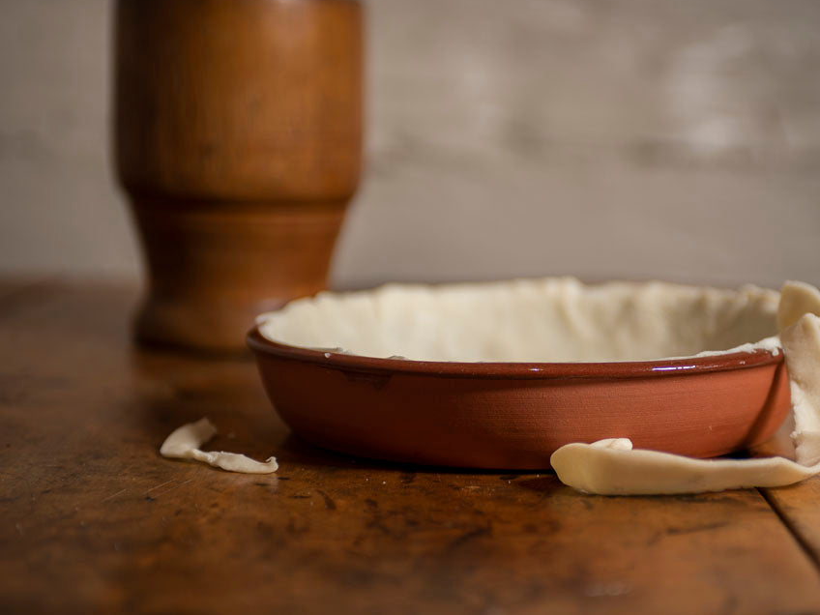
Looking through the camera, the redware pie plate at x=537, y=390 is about 0.67 m away.
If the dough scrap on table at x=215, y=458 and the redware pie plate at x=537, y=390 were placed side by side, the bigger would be the redware pie plate.
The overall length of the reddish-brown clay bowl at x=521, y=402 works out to 0.20 m.
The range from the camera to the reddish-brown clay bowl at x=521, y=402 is 0.67 m.
